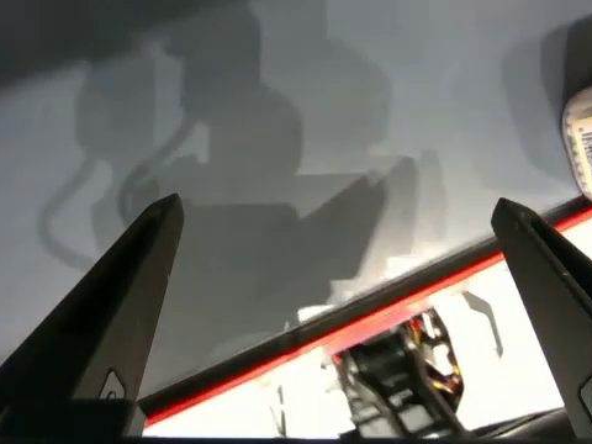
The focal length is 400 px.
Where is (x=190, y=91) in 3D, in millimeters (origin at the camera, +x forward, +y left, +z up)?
(164, 43, 52)

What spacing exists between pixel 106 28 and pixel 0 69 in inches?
1.67

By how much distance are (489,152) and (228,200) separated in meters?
0.118

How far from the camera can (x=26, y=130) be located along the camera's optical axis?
0.158 m

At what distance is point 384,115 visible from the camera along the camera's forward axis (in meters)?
0.174

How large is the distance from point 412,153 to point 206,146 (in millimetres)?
88

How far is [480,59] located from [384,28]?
0.152 feet

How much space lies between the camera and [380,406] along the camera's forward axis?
0.836 metres

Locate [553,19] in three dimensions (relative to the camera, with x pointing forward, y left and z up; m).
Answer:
(0.180, -0.118, 0.093)

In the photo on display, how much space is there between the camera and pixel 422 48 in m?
0.175

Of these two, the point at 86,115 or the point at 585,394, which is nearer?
the point at 585,394

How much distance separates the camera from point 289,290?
0.171 meters

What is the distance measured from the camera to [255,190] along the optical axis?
0.168m

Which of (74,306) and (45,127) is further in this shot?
(45,127)

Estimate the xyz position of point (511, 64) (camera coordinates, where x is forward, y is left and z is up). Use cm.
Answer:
(18.0, -9.8, 7.2)

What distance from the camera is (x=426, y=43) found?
0.175m

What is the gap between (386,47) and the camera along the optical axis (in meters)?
0.173

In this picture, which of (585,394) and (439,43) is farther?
(439,43)

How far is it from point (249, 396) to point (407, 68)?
0.520 ft

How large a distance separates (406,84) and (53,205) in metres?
0.153

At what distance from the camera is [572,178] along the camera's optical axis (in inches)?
7.29
